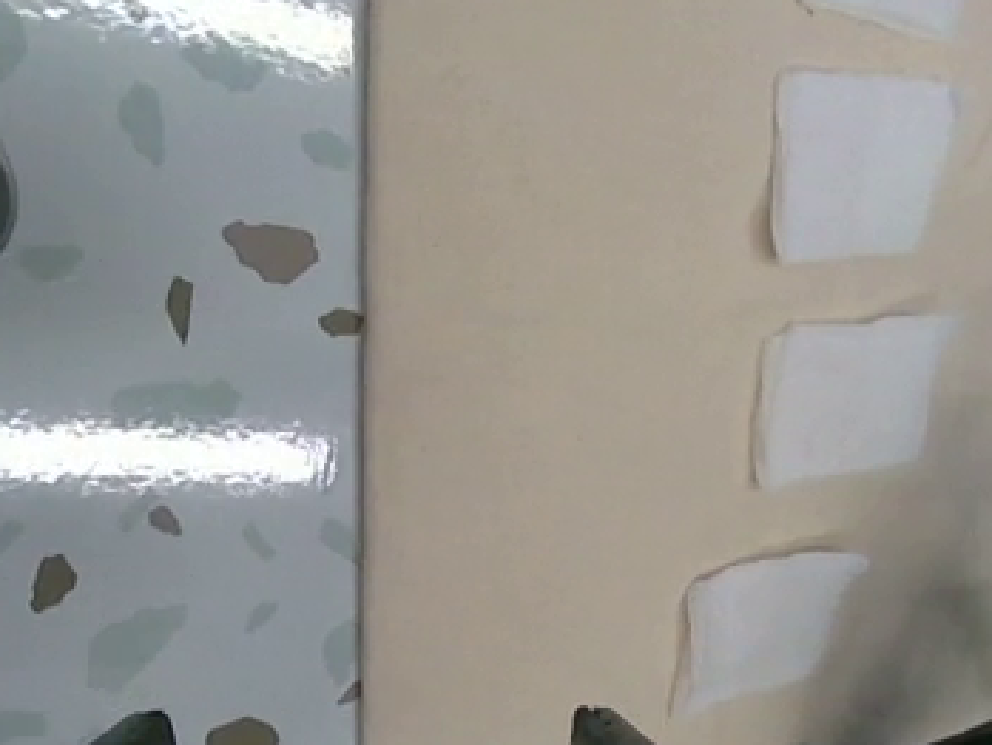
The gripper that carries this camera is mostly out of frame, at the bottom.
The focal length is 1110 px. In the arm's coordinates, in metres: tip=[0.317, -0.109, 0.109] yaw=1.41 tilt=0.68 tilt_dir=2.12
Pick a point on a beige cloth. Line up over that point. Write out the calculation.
Beige cloth: at (592, 21)
Spot straight below the gripper: (141, 493)
Error right in the picture ~ 0.107 m
Error up in the picture ~ 0.088 m
Picture right, in the arm's axes = (cos(yaw), sin(yaw)) = (cos(1.41), sin(1.41)) = (0.160, 0.987)
Picture up, in the arm's axes = (-sin(yaw), cos(yaw)) = (-0.987, 0.160)
Move = error right * picture right + error up * picture up = 0.107 * (0.160, 0.987) + 0.088 * (-0.987, 0.160) = (-0.070, 0.120) m
Goal = tip + move = (0.317, -0.109) + (-0.070, 0.120) = (0.247, 0.011) m
Distance to move = sqrt((-0.070)**2 + 0.120**2) = 0.139 m
Lined up before the move (within 0.02 m)? 0.139 >= 0.02, so no
